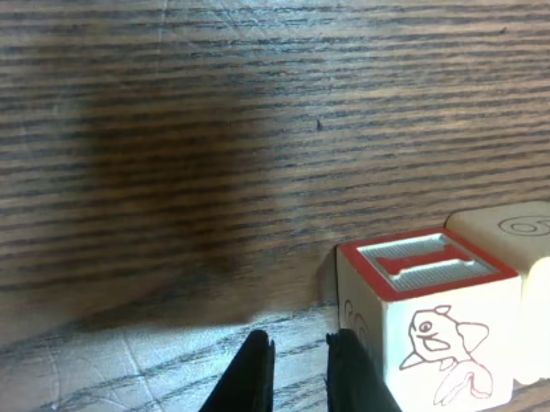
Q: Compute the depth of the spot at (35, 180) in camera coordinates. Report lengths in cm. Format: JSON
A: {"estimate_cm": 8.9}
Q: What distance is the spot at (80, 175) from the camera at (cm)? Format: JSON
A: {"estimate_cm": 9.1}
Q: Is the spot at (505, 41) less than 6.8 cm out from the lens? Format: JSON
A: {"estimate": false}
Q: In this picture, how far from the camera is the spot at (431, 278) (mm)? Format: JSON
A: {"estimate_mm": 85}
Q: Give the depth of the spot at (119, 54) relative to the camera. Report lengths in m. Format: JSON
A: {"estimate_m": 0.086}
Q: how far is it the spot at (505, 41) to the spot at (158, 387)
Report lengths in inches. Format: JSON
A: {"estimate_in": 4.7}
